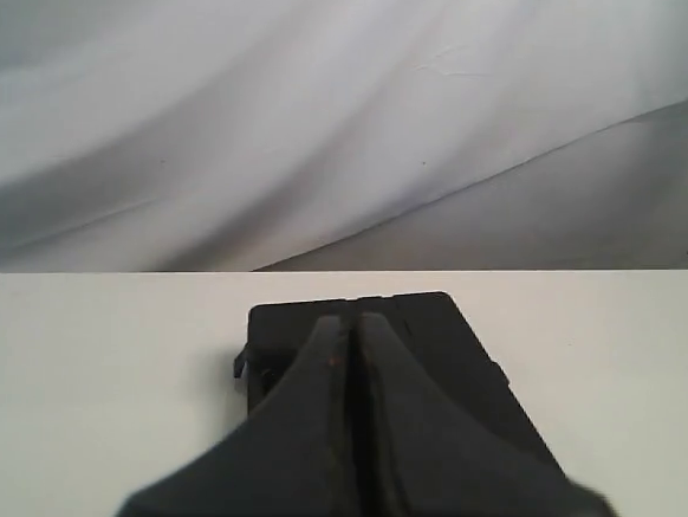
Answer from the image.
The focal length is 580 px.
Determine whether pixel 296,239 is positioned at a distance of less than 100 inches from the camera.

yes

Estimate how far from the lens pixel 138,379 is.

22.7 inches

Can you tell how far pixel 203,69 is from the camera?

35.2 inches

